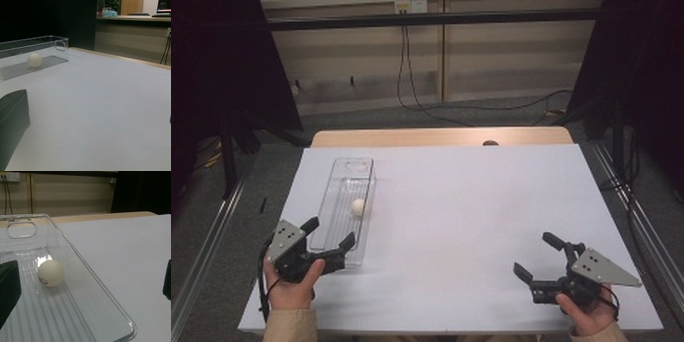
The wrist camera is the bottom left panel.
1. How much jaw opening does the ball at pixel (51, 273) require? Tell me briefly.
Somewhere near 38 millimeters.
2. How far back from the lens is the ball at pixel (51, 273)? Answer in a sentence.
It's 228 millimeters away.
